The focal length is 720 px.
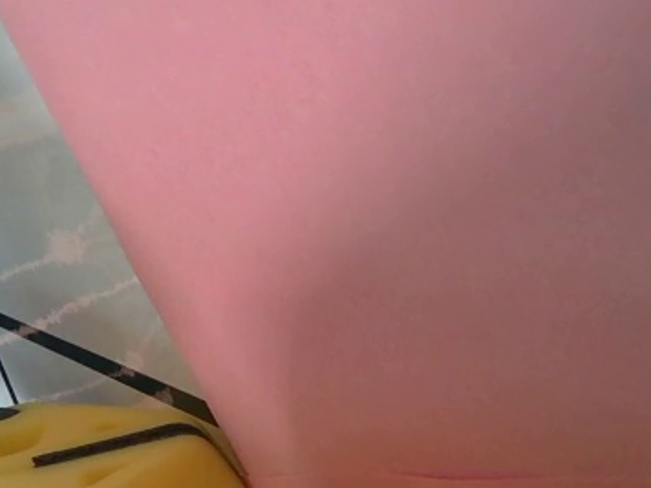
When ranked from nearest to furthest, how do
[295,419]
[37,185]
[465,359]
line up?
[465,359] → [295,419] → [37,185]

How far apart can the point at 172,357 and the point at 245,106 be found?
45 millimetres

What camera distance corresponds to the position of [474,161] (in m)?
0.05

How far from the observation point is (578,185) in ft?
0.16

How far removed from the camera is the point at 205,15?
6.6 centimetres

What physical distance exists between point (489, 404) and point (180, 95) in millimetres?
42

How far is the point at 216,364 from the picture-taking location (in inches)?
3.48

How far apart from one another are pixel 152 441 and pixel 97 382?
0.04 metres

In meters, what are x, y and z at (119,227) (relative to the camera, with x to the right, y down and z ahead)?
(-0.027, -0.002, 0.093)

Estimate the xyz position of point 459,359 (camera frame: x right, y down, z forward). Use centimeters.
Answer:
(1.1, 1.0, 6.0)

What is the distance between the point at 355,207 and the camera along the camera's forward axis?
0.06m

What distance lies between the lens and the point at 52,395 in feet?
0.47

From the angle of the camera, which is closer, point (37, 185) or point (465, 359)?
point (465, 359)

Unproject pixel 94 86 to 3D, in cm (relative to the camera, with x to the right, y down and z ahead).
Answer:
(-2.6, -1.8, 8.4)

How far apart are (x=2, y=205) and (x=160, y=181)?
0.175ft

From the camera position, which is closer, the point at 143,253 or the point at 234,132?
the point at 234,132

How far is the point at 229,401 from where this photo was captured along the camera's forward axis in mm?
90

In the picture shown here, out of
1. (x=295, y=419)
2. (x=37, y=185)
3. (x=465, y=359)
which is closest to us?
(x=465, y=359)

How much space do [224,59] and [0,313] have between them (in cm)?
10.2

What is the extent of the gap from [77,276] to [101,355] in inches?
0.58

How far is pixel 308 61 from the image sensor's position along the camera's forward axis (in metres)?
0.06

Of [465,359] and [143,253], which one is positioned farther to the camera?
[143,253]

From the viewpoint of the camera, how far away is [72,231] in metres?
0.11
